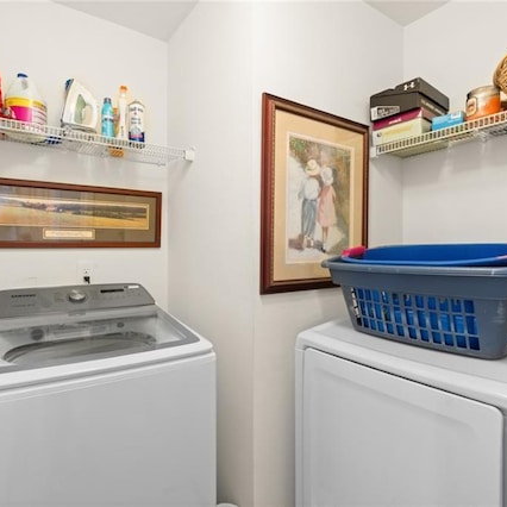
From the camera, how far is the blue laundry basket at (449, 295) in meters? approximately 0.98 metres
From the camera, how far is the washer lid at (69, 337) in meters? approximately 1.25 metres
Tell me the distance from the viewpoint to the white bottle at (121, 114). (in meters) approximately 1.56 metres
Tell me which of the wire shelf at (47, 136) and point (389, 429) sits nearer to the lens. point (389, 429)
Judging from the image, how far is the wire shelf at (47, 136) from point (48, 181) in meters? approximately 0.24 metres
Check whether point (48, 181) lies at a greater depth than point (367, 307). yes
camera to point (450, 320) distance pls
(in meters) approximately 1.01 metres
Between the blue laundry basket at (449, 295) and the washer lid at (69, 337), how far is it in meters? approximately 1.10 metres
